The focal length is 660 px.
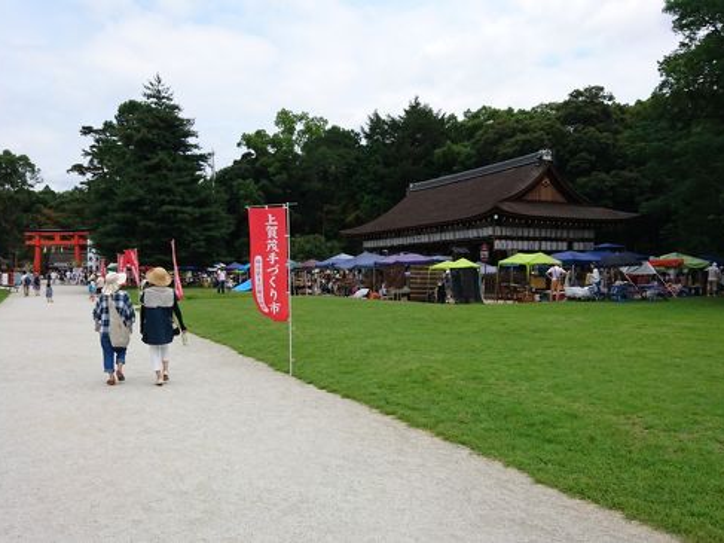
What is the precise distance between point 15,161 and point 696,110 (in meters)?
57.1

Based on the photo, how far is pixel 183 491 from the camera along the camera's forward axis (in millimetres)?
4290

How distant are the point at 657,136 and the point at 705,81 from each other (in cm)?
790

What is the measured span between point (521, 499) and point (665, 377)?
4599 millimetres

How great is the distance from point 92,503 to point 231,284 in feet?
129

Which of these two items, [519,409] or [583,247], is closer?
[519,409]

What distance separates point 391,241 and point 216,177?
2032 centimetres

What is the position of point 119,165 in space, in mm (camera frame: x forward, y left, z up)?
(40590, 15046, 6551)

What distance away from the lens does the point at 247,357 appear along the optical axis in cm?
1108

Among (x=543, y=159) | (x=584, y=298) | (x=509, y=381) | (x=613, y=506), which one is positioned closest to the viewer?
(x=613, y=506)

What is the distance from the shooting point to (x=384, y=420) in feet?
21.3

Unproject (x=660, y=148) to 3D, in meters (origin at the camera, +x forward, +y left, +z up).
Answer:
(30.32, -13.57, 5.61)

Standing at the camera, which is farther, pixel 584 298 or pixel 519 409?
pixel 584 298

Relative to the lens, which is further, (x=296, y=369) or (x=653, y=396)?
(x=296, y=369)

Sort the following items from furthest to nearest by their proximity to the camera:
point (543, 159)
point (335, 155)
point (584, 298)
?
1. point (335, 155)
2. point (543, 159)
3. point (584, 298)

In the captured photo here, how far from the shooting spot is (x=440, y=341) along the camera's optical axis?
11818mm

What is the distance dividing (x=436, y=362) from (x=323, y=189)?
4658 cm

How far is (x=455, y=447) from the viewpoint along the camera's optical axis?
218 inches

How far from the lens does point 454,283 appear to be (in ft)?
81.5

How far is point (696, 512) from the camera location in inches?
155

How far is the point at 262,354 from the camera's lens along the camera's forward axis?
11150 millimetres

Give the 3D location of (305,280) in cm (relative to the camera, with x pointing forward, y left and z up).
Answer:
(3790, 326, -51)

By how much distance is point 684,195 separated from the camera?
29.1m
